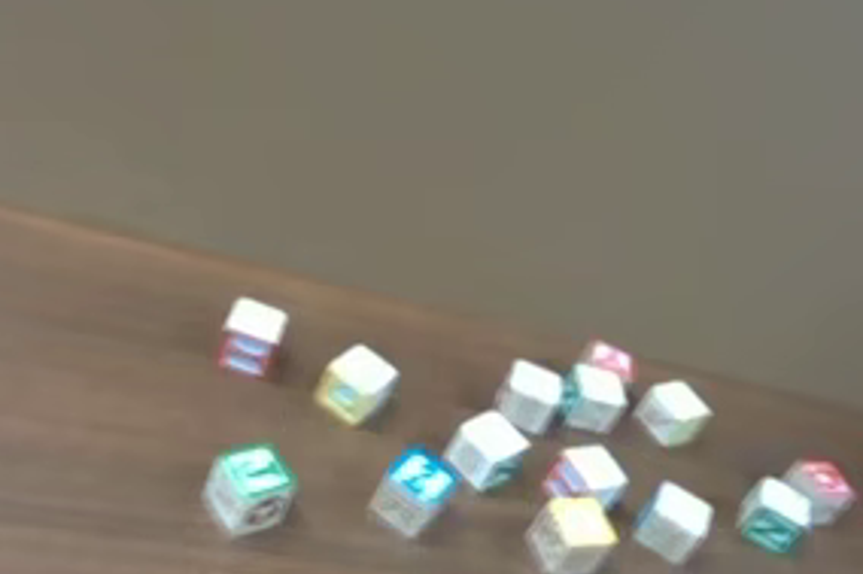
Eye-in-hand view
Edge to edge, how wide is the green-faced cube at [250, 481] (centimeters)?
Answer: Around 4.5 centimetres
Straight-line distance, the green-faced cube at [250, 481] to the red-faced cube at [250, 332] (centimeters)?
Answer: Around 11.1 centimetres
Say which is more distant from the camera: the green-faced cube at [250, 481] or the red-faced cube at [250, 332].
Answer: The red-faced cube
